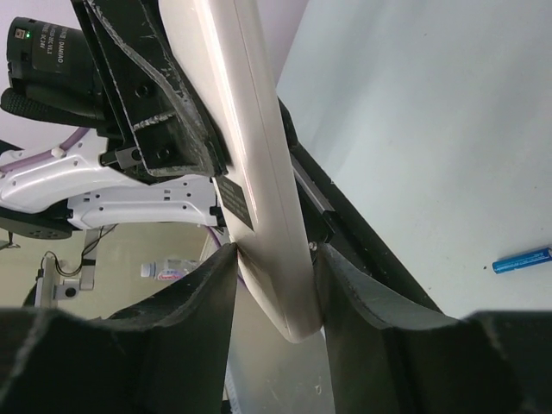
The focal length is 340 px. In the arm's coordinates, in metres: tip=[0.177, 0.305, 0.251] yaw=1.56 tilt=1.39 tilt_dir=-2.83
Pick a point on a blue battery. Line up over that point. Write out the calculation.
Blue battery: pixel (503, 266)
Going straight down, the gripper lands at: (539, 275)
Offset right in the image ≈ -0.022 m
Offset up in the image ≈ 0.009 m
Image right, in the arm's axes = (cos(yaw), sin(yaw)) = (cos(1.56), sin(1.56)) = (0.011, 1.000)
Image up, in the arm's axes = (-sin(yaw), cos(yaw)) = (-1.000, 0.011)
Move = offset right × image right + offset up × image up = -0.022 × (0.011, 1.000) + 0.009 × (-1.000, 0.011) = (-0.009, -0.022) m
Target = tip + move = (0.177, 0.305) + (-0.009, -0.022) = (0.168, 0.283) m
Distance to move = √((-0.009)² + (-0.022)²) = 0.024 m
Already lined up (within 0.02 m)? 0.024 ≥ 0.02, so no
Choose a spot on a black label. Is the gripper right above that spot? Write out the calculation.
Black label: pixel (50, 43)
Going straight down, the gripper lands at: (539, 275)
Offset right in the image ≈ -0.090 m
Offset up in the image ≈ 0.137 m
Image right, in the arm's axes = (cos(yaw), sin(yaw)) = (cos(1.56), sin(1.56)) = (0.011, 1.000)
Image up, in the arm's axes = (-sin(yaw), cos(yaw)) = (-1.000, 0.011)
Move = offset right × image right + offset up × image up = -0.090 × (0.011, 1.000) + 0.137 × (-1.000, 0.011) = (-0.138, -0.088) m
Target = tip + move = (0.177, 0.305) + (-0.138, -0.088) = (0.039, 0.217) m
Distance to move = √((-0.138)² + (-0.088)²) = 0.164 m
Lined up (within 0.02 m)? 0.164 ≥ 0.02, so no
